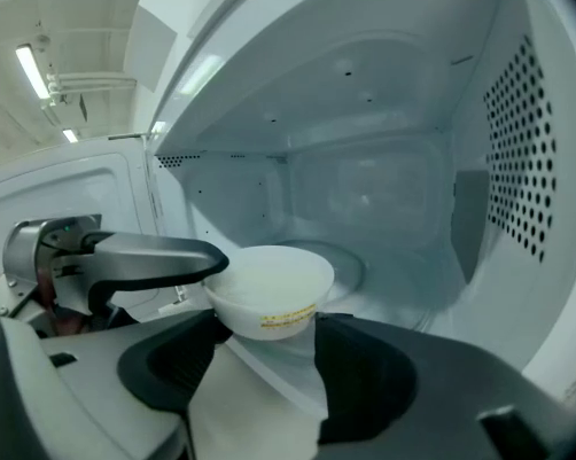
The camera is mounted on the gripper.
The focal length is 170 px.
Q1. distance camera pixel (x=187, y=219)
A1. Maybe 0.209 m.

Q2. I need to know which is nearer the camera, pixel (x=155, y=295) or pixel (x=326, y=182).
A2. Looks like pixel (x=155, y=295).

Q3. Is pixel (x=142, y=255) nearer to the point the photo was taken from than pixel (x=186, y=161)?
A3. yes

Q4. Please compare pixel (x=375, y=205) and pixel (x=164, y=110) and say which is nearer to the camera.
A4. Pixel (x=164, y=110).

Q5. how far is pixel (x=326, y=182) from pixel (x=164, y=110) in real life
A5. Around 0.265 m.

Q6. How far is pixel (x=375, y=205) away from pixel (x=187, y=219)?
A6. roughly 0.278 m

